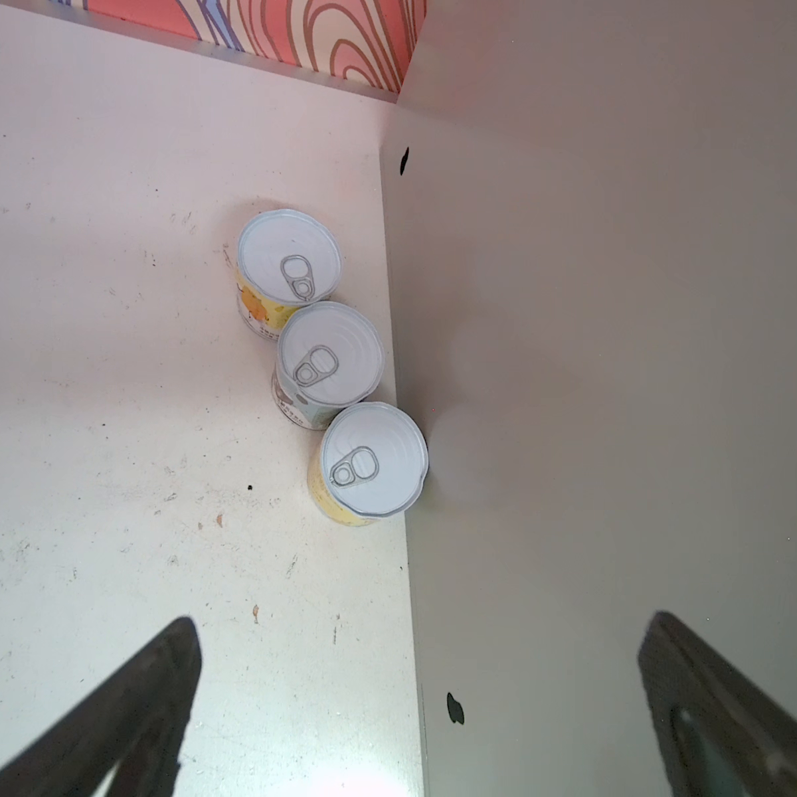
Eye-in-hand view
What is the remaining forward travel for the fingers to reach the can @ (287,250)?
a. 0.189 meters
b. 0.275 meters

b

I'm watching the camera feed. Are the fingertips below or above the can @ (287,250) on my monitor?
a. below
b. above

a

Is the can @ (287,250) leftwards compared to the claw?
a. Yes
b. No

a

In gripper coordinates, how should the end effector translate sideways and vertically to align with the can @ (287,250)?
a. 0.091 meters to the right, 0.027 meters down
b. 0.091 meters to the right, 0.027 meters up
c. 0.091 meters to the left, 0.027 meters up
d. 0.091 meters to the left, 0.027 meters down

c

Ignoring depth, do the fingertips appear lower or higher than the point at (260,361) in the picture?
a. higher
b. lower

b

